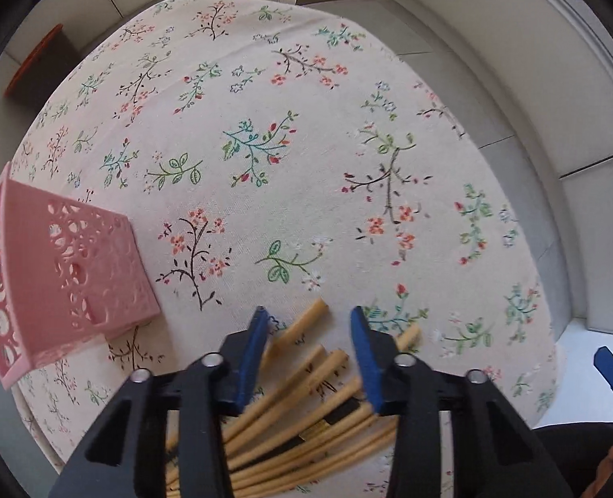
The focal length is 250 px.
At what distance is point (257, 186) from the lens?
136mm

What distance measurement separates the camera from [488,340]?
0.422 ft

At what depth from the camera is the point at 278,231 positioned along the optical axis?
13.4 cm

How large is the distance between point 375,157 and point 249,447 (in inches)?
7.99

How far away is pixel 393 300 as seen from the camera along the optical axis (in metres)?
0.131

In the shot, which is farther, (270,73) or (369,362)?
(270,73)

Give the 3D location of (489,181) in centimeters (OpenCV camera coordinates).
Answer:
(13.1, -4.9, 13.8)

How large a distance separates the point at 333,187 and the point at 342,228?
2.4 cm

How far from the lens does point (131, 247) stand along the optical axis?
0.124m

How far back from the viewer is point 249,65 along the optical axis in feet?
0.472

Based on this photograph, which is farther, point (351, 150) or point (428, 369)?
point (351, 150)

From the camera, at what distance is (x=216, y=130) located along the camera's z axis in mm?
139

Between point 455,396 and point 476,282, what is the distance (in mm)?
97

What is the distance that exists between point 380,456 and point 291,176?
0.195 meters

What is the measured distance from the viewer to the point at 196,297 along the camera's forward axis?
0.428 feet

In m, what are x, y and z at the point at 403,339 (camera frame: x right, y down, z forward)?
(0.055, 0.051, 0.127)
